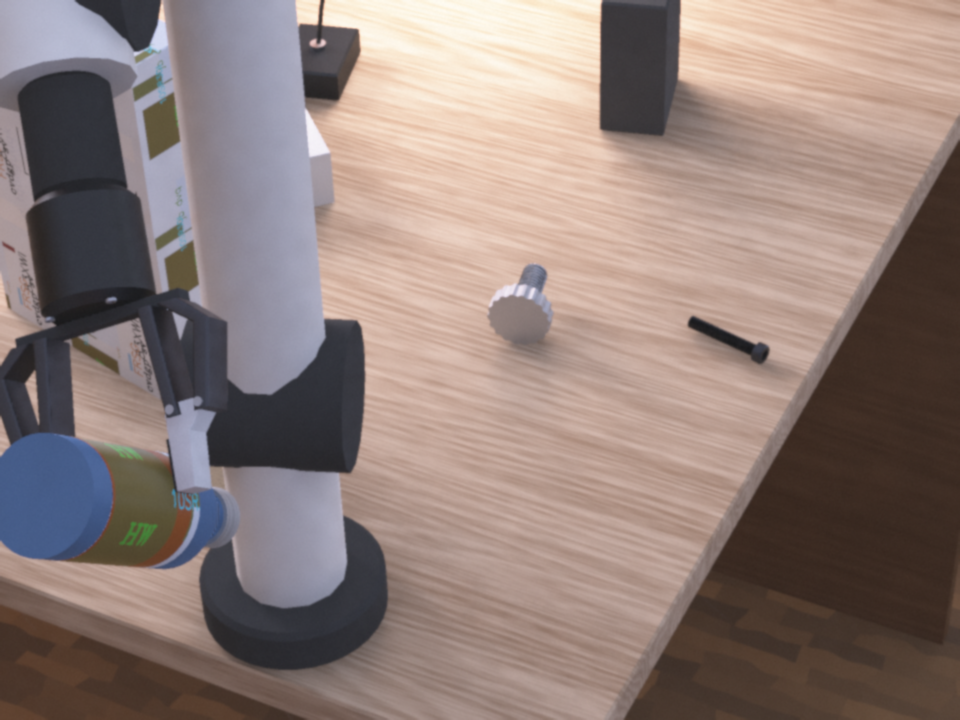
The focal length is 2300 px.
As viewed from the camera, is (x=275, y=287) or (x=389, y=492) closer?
(x=275, y=287)

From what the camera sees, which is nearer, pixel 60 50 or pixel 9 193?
pixel 60 50

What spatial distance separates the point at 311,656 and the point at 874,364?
43.23 inches

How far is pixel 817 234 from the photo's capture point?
1823 mm

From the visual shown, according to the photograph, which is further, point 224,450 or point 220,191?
point 224,450

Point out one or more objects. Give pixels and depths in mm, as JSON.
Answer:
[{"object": "bolt", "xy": [522, 308], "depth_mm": 1706}]

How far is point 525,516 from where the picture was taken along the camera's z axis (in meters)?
1.589

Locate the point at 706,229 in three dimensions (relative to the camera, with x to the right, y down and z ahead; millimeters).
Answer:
(180, -104, 1832)

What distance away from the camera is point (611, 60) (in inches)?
74.45

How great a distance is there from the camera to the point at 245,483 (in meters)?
1.416

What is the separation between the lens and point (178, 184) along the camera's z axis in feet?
5.164

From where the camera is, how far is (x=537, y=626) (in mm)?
1510

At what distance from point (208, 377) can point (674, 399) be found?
68.1cm

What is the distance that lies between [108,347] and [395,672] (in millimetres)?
376

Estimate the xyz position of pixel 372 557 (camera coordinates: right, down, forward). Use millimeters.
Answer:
(-71, 130, 1513)

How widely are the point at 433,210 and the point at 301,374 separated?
1.704 feet

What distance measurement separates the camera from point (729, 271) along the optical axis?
1.790 metres

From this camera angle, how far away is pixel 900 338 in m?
2.385
